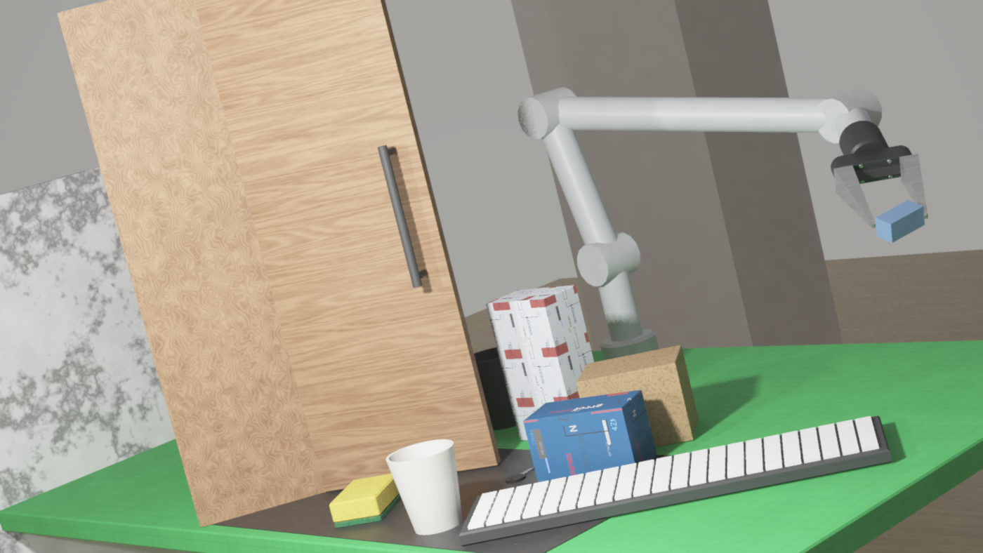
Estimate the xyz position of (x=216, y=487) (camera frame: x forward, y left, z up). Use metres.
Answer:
(2.200, 0.326, -0.250)

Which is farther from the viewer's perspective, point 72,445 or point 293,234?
point 72,445

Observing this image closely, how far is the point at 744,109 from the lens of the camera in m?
2.394

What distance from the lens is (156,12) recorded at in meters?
2.127

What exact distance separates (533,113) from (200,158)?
0.520 meters

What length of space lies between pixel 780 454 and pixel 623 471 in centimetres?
17.2

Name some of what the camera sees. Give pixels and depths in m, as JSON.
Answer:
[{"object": "box", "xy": [540, 347], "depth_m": 2.176}, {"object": "keyboard", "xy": [677, 480], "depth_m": 1.854}]

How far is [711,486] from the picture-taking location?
1.821 metres

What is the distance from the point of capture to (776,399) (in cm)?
213.9

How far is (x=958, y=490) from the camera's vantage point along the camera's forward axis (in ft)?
14.023

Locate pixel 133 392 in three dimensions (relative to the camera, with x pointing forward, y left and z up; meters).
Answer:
(2.722, 0.525, -0.170)

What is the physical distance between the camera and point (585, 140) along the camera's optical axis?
5.032 metres

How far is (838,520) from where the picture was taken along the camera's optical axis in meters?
1.671

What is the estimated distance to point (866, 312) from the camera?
6.317m

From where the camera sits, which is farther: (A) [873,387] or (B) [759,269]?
(B) [759,269]

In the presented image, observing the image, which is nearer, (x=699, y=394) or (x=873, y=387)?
(x=873, y=387)

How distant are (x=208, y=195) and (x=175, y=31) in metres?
0.192

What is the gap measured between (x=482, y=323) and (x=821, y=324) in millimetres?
3052
